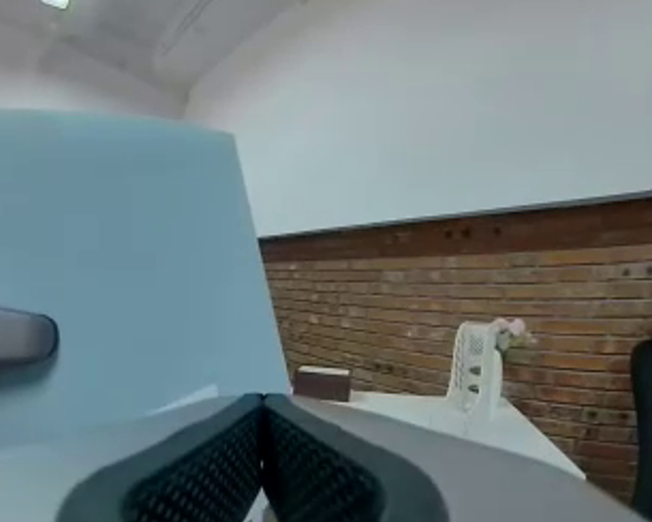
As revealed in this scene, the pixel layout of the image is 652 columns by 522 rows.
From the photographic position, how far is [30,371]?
0.117 m

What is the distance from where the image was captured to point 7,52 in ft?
5.215

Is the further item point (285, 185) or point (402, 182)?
point (285, 185)

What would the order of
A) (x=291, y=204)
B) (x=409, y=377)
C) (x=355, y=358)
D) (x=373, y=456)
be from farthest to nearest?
(x=291, y=204)
(x=355, y=358)
(x=409, y=377)
(x=373, y=456)

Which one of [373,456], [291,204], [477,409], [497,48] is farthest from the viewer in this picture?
[291,204]

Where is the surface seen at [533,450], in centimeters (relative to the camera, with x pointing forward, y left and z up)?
(71.0, -53.6, -47.5)

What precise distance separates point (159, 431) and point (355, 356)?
152.6cm

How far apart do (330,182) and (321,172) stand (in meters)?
0.091

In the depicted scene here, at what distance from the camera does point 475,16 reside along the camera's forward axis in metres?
1.090

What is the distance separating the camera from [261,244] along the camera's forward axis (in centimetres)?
208.6

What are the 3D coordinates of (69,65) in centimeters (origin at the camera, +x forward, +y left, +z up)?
(201.8, 223.0, 175.7)

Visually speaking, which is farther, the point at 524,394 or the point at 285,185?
the point at 285,185

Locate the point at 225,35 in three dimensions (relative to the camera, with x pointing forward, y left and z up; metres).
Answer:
(2.210, 0.772, 1.862)

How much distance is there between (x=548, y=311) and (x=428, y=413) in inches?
21.40

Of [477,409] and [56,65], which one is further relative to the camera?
[56,65]

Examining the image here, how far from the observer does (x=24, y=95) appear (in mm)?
1742

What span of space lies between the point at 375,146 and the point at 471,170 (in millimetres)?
452

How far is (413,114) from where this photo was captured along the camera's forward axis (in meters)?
1.280

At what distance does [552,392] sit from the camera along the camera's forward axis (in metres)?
1.002

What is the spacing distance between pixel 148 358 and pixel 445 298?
127.6cm

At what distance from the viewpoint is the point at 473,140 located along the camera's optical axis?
111.8 centimetres

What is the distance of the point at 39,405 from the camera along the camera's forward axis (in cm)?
11.7

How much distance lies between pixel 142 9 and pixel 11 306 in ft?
9.501
